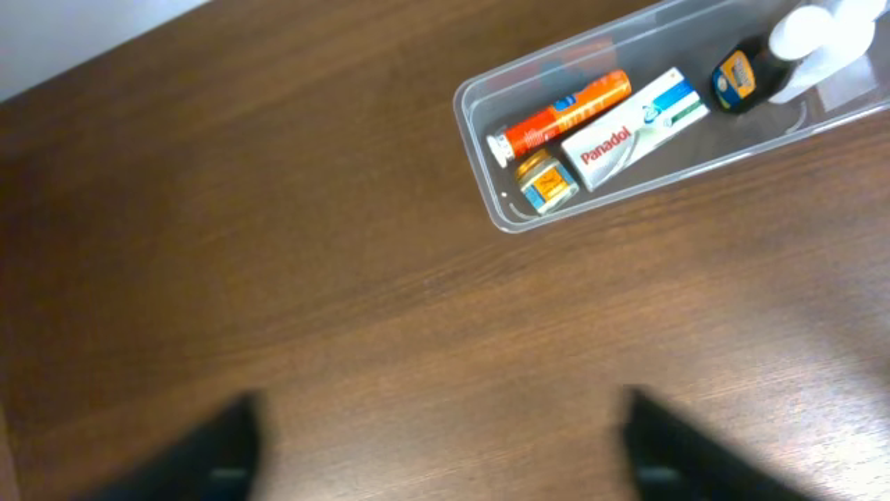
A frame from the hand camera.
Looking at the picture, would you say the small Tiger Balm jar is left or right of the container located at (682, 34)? left
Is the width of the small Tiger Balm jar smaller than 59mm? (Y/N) Y
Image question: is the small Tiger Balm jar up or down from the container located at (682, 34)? down
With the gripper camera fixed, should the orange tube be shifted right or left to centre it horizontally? left
